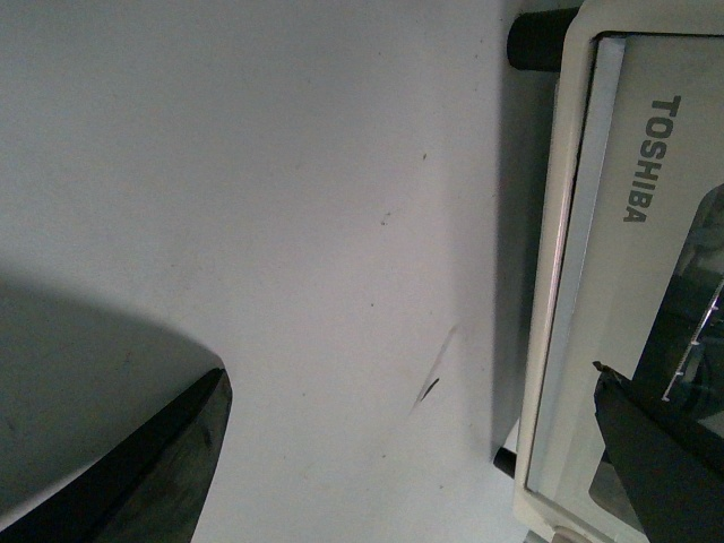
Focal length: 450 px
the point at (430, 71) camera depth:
12 centimeters
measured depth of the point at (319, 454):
14 centimeters
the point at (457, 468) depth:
27 centimeters
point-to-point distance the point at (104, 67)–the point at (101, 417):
6 centimeters
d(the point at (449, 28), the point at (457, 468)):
24 centimeters
